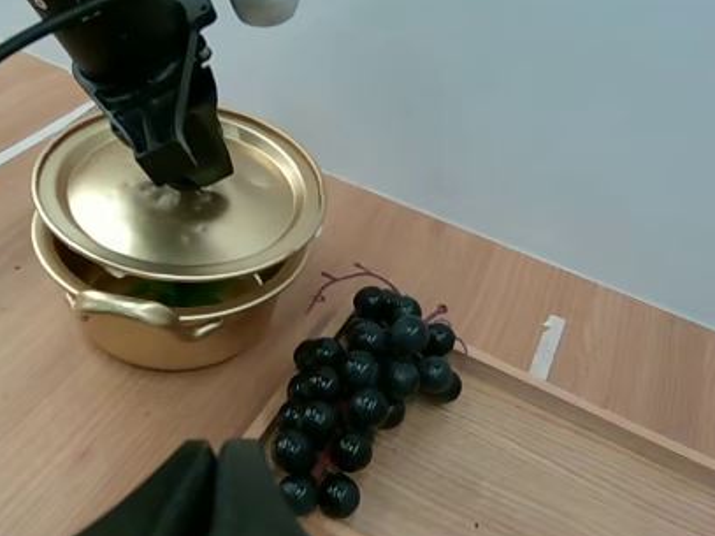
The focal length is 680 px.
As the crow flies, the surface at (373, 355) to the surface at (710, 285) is 28.5 centimetres.
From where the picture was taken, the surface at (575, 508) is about 37.8 centimetres away.
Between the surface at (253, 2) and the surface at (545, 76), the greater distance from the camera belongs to the surface at (545, 76).
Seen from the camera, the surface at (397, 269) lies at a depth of 51.9 centimetres.
